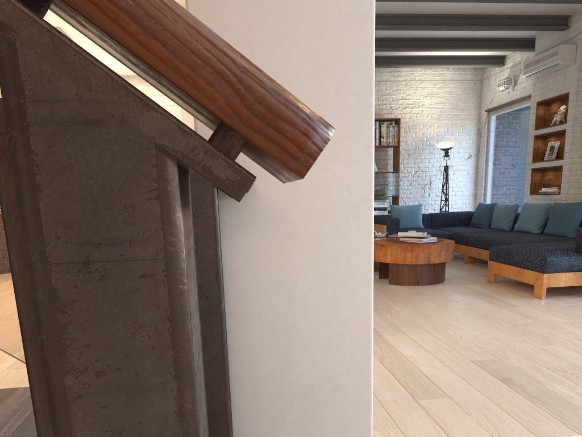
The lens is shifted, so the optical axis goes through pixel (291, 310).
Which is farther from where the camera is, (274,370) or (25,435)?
(274,370)

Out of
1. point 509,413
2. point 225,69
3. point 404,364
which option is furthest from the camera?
point 404,364

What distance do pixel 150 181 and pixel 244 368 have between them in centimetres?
109

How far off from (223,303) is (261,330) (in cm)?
17

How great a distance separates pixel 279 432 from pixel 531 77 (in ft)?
23.6

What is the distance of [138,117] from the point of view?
0.27 m

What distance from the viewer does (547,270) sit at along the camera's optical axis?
447cm

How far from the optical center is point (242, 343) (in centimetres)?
133

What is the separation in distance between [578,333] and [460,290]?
166 centimetres

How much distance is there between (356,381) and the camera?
55.0 inches

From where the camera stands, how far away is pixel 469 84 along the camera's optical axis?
338 inches

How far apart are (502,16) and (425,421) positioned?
5.87 meters

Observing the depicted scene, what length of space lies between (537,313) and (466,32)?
14.9ft

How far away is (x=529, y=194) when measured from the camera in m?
7.12

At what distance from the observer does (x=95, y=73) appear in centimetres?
26

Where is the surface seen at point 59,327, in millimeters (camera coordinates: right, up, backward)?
(-136, -10, -291)

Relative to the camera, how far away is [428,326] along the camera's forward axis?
3763 mm

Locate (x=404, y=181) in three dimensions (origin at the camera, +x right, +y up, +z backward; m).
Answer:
(2.03, 2.31, -8.82)

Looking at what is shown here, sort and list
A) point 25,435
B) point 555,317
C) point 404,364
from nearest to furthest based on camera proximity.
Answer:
1. point 25,435
2. point 404,364
3. point 555,317

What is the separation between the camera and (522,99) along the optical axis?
741cm

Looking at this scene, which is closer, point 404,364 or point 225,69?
point 225,69

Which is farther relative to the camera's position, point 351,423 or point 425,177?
point 425,177

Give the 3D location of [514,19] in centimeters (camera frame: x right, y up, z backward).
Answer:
(273, 356, -605)
